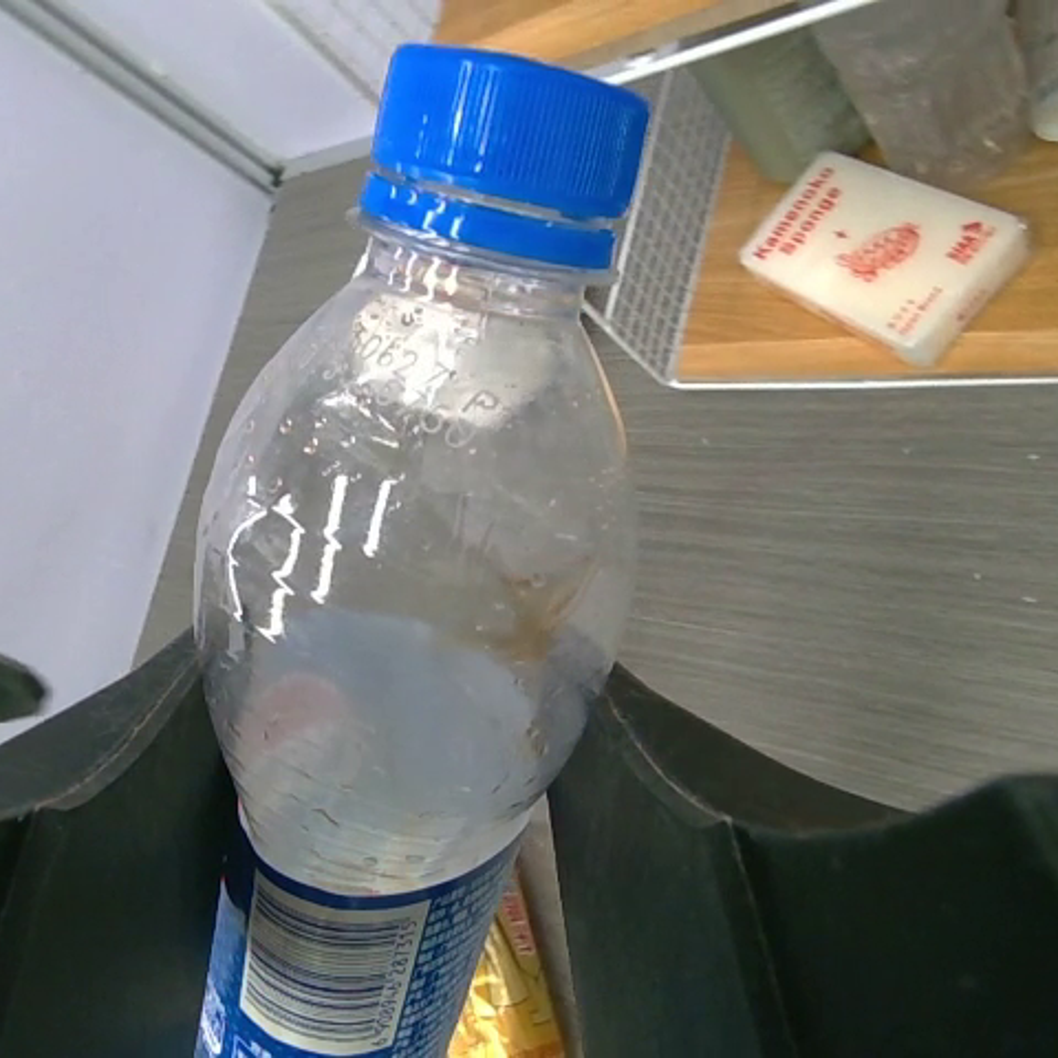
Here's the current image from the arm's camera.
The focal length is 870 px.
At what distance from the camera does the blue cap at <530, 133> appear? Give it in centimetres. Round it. 8 cm
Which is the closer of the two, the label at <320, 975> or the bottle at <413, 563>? the bottle
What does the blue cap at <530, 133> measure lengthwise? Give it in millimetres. 27 mm
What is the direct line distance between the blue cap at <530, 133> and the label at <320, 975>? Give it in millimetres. 105 mm
